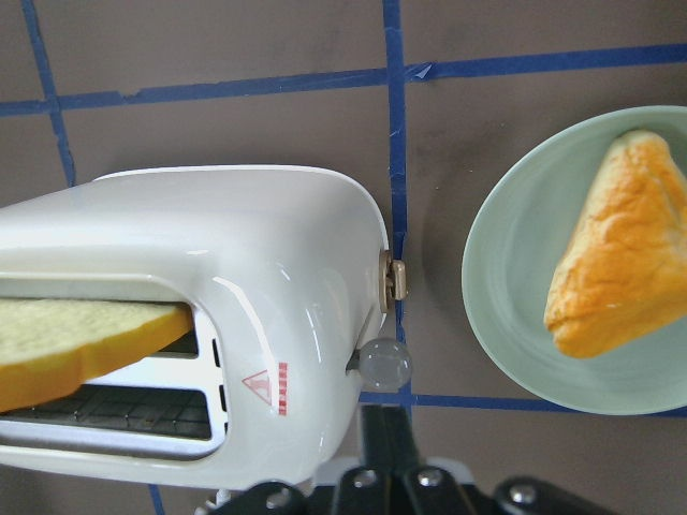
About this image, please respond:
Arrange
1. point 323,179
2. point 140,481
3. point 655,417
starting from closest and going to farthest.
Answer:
point 140,481 < point 323,179 < point 655,417

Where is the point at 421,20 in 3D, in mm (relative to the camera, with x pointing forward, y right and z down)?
(293, 42, -138)

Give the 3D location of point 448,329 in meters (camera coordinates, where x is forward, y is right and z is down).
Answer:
(0.362, 0.072, 0.055)

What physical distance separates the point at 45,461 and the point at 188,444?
79 millimetres

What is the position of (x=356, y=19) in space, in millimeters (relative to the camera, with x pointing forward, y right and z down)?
(300, 4, -142)

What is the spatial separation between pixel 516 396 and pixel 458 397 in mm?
43

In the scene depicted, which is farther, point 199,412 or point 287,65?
point 287,65

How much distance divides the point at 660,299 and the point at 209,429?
0.834 feet

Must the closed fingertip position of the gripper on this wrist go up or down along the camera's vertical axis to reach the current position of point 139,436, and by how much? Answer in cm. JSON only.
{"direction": "down", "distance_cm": 2.7}

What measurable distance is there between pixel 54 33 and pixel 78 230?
0.205 meters

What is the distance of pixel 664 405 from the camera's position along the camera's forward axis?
0.328 metres

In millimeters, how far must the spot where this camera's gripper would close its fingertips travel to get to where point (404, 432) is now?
25

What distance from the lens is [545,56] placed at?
0.946 feet

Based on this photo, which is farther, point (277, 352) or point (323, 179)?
point (323, 179)

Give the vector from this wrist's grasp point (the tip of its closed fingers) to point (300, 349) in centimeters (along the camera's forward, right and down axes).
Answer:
(3.7, -3.1, -2.2)

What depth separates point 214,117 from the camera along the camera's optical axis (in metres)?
0.338

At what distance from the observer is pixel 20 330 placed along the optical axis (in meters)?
0.173

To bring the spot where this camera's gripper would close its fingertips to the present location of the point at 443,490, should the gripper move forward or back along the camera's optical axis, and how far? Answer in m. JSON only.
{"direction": "back", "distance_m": 0.052}

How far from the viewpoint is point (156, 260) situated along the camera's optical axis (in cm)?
19.8

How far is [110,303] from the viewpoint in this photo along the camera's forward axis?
0.209m

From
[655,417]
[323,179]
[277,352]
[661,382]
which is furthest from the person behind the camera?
[655,417]

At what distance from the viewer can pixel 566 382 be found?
0.344 meters

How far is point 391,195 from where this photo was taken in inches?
13.17

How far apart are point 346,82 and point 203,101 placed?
99mm

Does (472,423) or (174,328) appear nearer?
(174,328)

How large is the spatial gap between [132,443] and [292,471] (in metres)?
0.082

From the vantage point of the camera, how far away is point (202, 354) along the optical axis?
211mm
